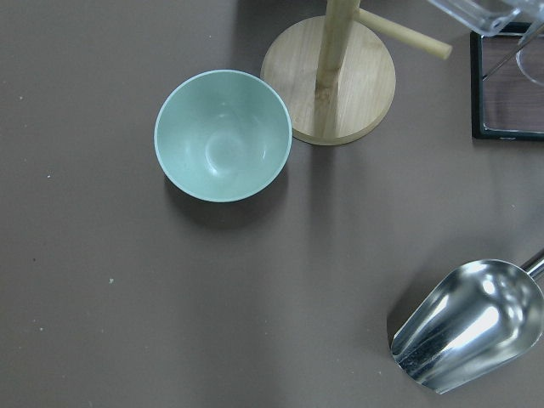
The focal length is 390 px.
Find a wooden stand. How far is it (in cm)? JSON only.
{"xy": [327, 65], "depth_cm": 38.6}
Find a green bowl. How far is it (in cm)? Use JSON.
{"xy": [223, 123], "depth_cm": 42.9}
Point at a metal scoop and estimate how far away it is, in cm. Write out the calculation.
Pixel: (480, 319)
Edge pixels: (451, 272), (501, 364)
Size in the image = sqrt((501 - 451)^2 + (364 - 272)^2) = 105 px
Actual size: about 9.9 cm
Distance from the camera = focal length * actual size / size in the image = 390 * 9.9 / 105 = 36.8 cm
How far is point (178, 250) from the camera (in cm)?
42.3
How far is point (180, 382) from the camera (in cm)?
40.2
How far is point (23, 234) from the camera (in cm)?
43.1
